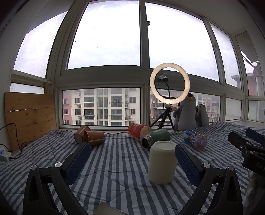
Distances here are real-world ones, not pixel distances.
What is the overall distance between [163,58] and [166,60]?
0.108 ft

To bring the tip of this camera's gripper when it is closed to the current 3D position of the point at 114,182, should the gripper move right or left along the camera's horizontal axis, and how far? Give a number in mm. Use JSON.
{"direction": "left", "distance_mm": 46}

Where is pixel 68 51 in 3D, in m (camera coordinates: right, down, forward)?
(-0.528, -0.505, 0.599)

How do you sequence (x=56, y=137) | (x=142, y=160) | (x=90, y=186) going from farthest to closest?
(x=56, y=137)
(x=142, y=160)
(x=90, y=186)

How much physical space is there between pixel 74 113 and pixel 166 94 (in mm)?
719

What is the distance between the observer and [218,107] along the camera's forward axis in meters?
0.838

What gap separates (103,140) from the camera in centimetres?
43.9

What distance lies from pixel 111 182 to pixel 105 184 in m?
0.017

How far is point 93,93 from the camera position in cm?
72.0

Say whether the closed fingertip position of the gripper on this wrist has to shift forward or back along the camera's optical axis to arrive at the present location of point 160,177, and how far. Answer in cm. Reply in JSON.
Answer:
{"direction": "forward", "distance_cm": 6.9}

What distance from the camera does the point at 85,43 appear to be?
2.055 feet

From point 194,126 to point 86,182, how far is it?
0.741 metres

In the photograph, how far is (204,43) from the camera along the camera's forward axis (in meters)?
0.742

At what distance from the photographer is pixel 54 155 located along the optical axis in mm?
277

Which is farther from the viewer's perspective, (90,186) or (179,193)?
(90,186)

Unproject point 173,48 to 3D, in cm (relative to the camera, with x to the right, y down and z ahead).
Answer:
(35.5, -56.6, 72.2)

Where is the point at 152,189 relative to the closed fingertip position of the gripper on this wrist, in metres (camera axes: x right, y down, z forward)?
(0.045, 0.141, 0.054)

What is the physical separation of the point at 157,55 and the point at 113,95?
48.1 centimetres

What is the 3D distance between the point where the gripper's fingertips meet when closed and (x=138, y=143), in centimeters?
35.9

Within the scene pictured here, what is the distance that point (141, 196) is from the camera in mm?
162

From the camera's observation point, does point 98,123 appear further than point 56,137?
Yes

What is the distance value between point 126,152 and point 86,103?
53.6cm

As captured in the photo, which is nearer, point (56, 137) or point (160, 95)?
point (56, 137)

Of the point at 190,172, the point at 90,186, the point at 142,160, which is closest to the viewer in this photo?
the point at 190,172

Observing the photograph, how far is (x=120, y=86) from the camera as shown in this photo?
2.291ft

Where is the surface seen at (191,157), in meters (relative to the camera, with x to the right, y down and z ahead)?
(0.053, 0.041, 0.076)

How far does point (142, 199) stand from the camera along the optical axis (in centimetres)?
15.3
